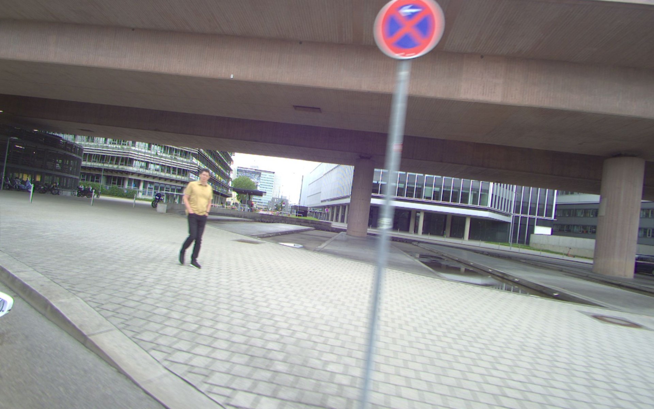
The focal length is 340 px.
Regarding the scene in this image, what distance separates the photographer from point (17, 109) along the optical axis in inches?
1427

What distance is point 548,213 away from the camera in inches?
2630

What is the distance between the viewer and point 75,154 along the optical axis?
43.3 metres

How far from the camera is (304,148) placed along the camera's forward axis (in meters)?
33.0

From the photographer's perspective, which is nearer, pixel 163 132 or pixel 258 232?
pixel 258 232

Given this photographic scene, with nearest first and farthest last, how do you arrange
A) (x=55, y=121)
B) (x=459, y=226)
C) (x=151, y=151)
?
(x=55, y=121) < (x=459, y=226) < (x=151, y=151)

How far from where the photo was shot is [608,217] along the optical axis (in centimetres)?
2106

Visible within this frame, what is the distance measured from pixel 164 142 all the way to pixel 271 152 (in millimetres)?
13405

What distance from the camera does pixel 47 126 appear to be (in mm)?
39114

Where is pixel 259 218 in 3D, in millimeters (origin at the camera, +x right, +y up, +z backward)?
(-9009, -565, -43867)

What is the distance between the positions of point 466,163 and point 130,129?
33883 mm

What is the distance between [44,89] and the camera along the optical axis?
23.8m

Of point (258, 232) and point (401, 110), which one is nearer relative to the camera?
point (401, 110)

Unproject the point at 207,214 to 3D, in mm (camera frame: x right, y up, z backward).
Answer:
(-2362, -23, -6571)

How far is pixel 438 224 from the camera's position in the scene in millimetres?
69871

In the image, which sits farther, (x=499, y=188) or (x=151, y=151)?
(x=151, y=151)

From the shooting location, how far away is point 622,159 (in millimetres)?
20767

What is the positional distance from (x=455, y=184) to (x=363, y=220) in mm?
35576

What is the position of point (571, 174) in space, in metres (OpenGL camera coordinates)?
(22.07, 3.43, -30.53)

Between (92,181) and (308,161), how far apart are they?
64.1 m

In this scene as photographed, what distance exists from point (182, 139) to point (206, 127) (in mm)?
4596

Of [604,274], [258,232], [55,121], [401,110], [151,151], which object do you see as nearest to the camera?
[401,110]

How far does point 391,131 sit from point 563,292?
1075cm
